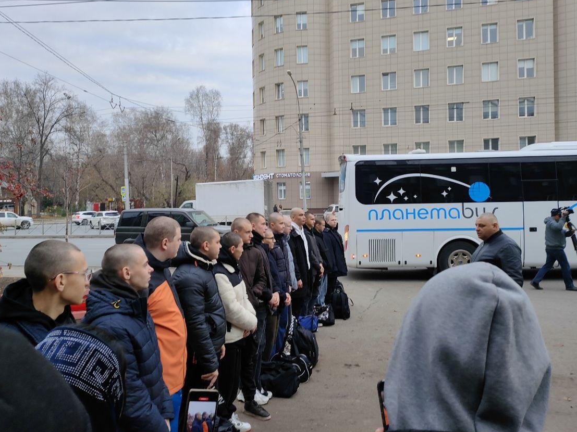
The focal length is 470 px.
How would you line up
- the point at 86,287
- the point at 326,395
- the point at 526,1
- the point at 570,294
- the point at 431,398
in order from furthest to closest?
1. the point at 526,1
2. the point at 570,294
3. the point at 326,395
4. the point at 86,287
5. the point at 431,398

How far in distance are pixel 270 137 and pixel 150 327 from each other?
41.9 metres

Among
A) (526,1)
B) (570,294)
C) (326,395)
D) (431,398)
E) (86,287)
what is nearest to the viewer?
(431,398)

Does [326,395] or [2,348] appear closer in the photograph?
[2,348]

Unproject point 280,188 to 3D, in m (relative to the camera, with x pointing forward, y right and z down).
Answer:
(44.51, -0.81, -2.61)

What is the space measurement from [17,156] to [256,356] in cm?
3034

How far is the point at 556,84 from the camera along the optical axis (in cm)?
3945

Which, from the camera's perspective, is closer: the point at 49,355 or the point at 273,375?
the point at 49,355

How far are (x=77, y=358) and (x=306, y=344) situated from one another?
5263 millimetres

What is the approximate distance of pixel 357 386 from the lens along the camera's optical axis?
19.4 feet

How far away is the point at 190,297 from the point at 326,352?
3.87 meters

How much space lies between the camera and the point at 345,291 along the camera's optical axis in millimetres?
12270

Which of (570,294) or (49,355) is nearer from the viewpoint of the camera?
(49,355)

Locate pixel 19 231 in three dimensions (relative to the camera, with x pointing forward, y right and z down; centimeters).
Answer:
(3915, -2291, 136)

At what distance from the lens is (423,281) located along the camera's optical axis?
13471mm

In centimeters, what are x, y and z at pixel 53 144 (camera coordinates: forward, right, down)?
(3544, -1817, -550)

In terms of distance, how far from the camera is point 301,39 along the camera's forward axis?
138 feet

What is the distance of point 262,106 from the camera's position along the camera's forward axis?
147 feet

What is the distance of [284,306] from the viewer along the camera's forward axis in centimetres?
671

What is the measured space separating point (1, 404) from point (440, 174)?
13484 mm

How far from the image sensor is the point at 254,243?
19.9 feet

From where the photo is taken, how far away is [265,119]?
44.5m

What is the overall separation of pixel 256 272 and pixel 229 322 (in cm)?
106
